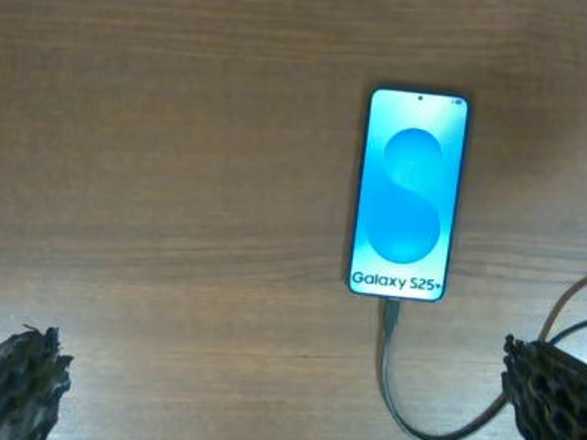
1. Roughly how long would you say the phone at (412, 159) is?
15.9 cm
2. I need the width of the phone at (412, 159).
7.3 cm
